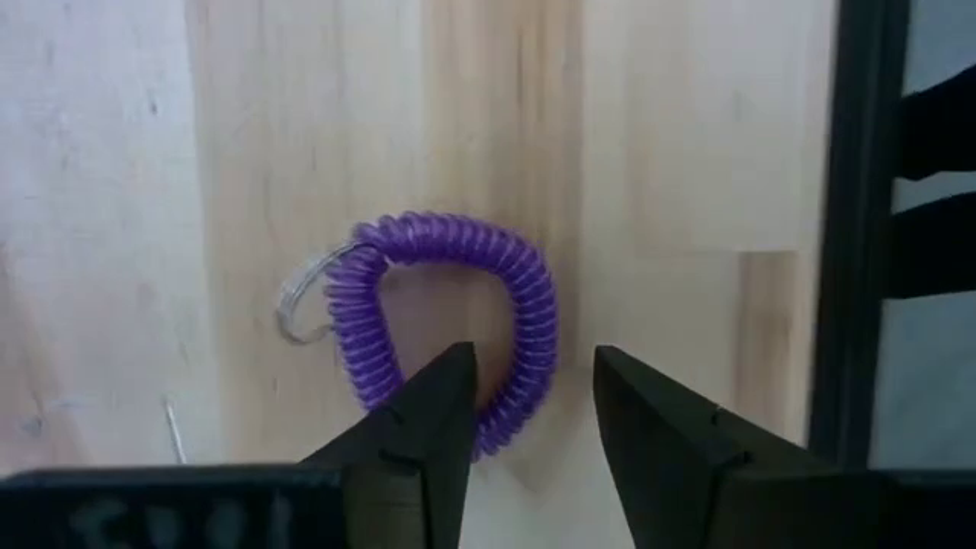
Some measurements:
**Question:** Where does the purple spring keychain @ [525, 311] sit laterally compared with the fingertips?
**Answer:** 0.3 cm to the left

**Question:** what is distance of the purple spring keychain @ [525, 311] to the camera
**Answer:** 10.1 cm

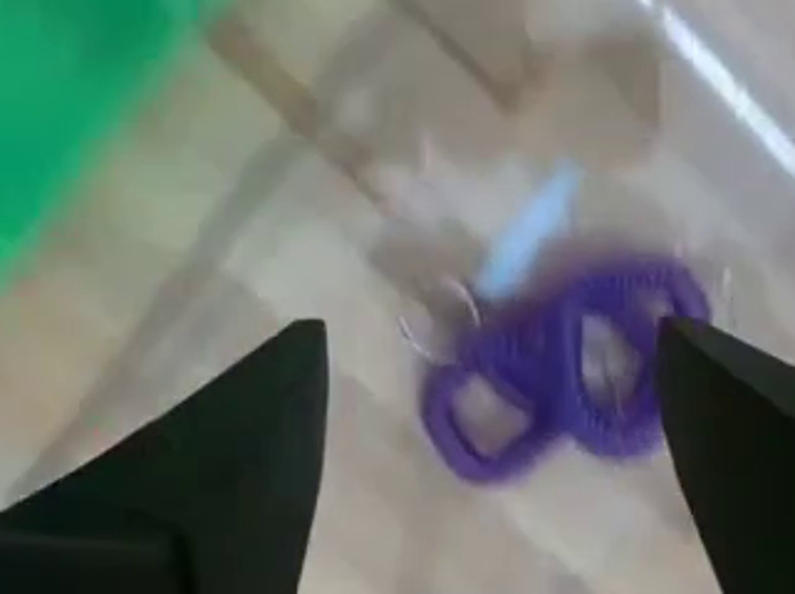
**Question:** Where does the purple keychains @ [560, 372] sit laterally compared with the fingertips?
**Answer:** 2.6 cm to the right

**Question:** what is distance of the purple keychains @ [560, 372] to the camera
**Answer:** 23.5 cm

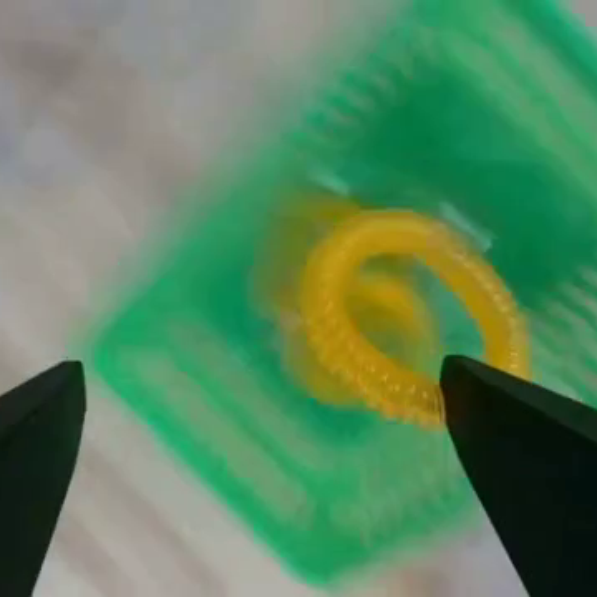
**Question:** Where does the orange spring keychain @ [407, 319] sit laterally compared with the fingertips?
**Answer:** 5.1 cm to the right

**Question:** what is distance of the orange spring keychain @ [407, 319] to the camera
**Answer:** 18.4 cm

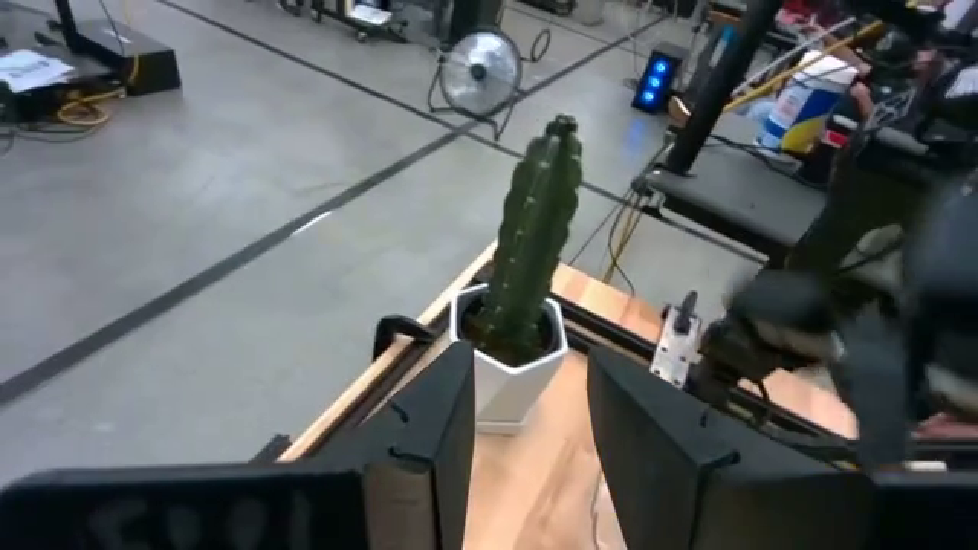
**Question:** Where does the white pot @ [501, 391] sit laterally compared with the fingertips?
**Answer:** 0.2 cm to the left

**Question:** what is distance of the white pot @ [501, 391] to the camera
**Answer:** 53.2 cm

